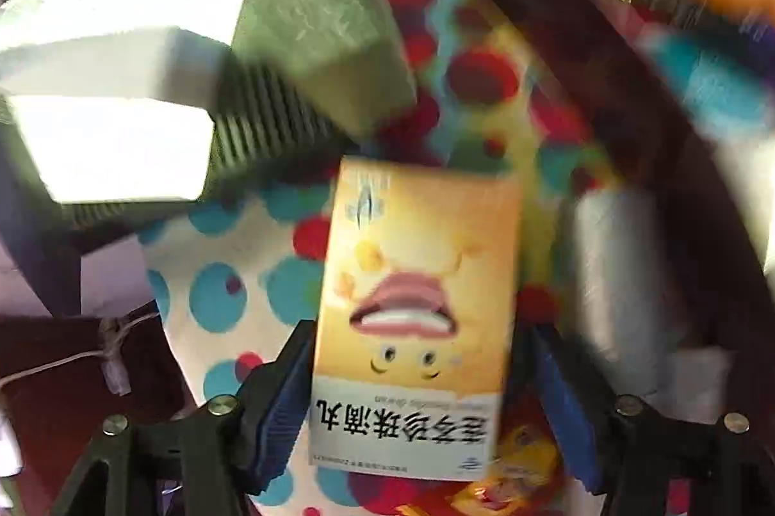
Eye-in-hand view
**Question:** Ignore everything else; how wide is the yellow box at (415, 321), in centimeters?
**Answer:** 5.1 cm

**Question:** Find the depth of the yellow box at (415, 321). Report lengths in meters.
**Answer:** 0.100 m

